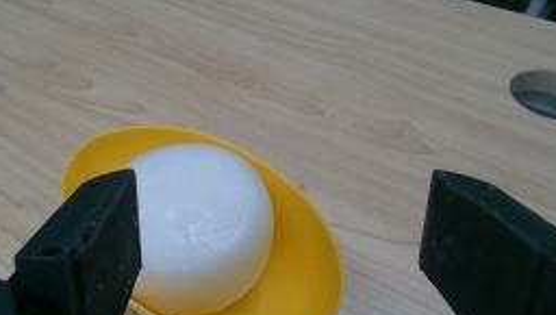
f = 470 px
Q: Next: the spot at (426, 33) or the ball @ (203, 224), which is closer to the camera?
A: The ball @ (203, 224)
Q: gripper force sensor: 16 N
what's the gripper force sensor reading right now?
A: the gripper force sensor reads 16 N.
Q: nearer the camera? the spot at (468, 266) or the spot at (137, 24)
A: The spot at (468, 266)
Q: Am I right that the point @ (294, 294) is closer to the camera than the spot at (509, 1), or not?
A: Yes
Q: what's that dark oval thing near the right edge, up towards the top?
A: it looks like a round hole in the tabletop.
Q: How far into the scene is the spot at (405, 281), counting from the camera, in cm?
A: 21.7 cm
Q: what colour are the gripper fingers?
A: black
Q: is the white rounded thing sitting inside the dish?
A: yes, it's sitting in the dish.
